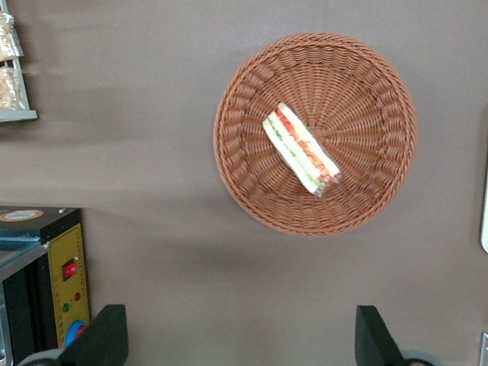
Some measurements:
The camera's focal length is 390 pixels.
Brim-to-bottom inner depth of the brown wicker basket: 4 cm
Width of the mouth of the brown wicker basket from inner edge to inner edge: 27 cm
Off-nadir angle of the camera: 13 deg
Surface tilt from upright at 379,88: 32 deg
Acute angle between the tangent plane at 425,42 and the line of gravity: 90 deg
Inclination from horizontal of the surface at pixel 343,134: 2 deg
